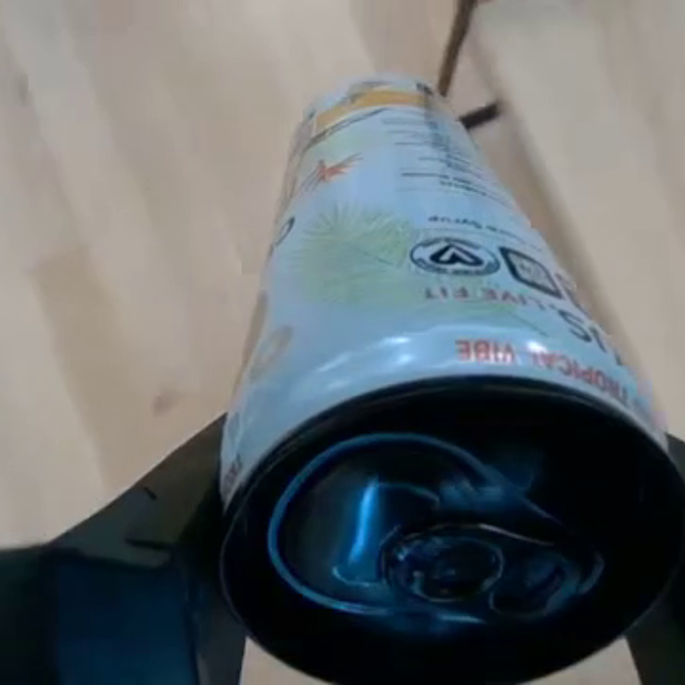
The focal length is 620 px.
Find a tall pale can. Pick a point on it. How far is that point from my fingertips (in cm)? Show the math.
Where the fingertips would meet: pixel (423, 449), depth ≈ 10.9 cm
Tall pale can: pixel (432, 362), depth ≈ 6.6 cm
Forward = object depth - fingertip depth = 6.6 - 10.9 = -4.3 cm
Right of the fingertips ≈ -0.3 cm
Down from the fingertips ≈ -1.7 cm
Total distance = √(forward² + right² + down²) = √((-4.3)² + (-0.3)² + (-1.7)²) = 4.6 cm
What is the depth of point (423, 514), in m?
0.073
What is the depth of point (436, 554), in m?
0.075
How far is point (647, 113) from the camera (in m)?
0.291
